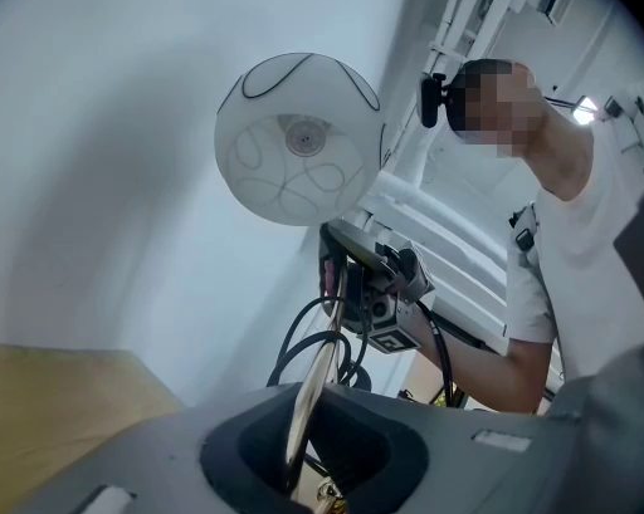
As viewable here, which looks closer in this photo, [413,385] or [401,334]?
[401,334]

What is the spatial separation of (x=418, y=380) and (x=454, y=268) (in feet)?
3.882

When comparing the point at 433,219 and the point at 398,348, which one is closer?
the point at 398,348

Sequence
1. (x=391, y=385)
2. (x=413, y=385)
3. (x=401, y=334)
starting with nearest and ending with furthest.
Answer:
(x=401, y=334) → (x=391, y=385) → (x=413, y=385)

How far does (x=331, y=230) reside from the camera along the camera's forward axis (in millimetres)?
216

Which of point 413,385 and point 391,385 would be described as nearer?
point 391,385

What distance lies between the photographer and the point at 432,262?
1533mm

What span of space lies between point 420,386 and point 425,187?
199.8cm

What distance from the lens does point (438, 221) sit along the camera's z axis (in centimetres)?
115.5

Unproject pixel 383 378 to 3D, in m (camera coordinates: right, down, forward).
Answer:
(0.459, 0.858, 1.182)

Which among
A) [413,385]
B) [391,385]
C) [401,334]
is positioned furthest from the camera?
[413,385]

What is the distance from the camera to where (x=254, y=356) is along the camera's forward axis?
3.525ft

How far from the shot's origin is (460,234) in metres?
1.119

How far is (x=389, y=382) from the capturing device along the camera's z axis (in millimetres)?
1174

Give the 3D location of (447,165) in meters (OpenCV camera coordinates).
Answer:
(1.453, -1.072, 1.947)

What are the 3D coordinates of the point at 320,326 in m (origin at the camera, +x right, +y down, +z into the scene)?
(-0.006, 0.411, 1.081)

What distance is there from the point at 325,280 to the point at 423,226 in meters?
1.285

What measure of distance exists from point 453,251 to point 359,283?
1395 mm

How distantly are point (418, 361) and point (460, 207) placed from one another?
5.288 ft

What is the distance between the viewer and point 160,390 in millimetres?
242

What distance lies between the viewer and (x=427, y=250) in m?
1.460

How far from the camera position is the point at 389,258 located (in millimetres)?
241

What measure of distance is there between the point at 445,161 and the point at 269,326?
249.4 centimetres
